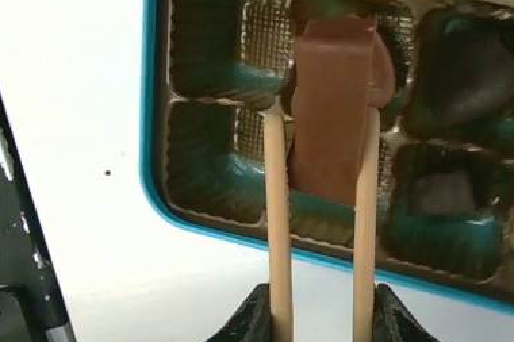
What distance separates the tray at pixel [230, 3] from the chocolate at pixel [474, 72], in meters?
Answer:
0.088
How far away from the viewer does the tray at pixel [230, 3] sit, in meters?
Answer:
0.203
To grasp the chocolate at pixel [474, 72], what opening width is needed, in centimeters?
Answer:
3.0
